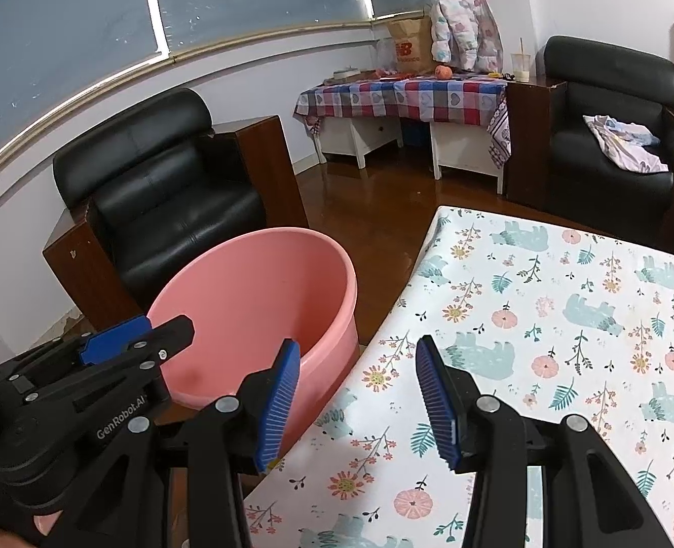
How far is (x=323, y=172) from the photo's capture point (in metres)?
1.959

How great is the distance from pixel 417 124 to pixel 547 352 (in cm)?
201.3

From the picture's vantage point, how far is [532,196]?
110.7 centimetres

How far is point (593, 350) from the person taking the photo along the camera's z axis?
188 mm

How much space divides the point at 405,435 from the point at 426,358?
0.386 ft

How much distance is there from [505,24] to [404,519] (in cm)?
195.6

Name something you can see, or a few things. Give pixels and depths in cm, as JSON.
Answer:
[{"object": "floral tablecloth", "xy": [584, 336], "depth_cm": 20.0}]

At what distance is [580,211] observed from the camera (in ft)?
3.095

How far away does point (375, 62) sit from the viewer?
2008 millimetres

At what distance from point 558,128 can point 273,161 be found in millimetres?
1124

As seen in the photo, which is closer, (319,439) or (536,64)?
(319,439)

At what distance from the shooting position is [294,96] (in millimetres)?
1751

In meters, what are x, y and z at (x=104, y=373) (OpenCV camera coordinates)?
(-0.089, 0.038, 0.089)

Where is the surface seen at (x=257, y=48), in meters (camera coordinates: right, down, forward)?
(-0.478, -1.277, 1.402)

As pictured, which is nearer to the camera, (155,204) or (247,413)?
(247,413)

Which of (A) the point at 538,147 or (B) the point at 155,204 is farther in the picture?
(B) the point at 155,204

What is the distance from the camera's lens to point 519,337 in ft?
0.729

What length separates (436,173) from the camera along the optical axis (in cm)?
151.8
